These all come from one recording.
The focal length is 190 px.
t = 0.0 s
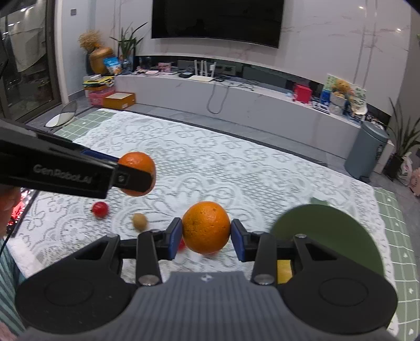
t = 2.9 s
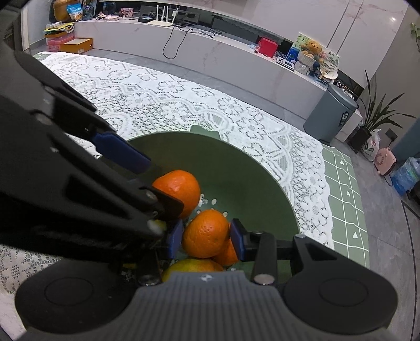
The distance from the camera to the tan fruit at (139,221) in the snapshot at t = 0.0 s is 0.29 metres.
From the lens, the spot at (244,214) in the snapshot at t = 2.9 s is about 0.22 metres away.
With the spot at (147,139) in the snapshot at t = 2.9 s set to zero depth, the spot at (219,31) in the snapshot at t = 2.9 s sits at 1.14 metres.
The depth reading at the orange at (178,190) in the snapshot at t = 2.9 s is 0.14 metres.
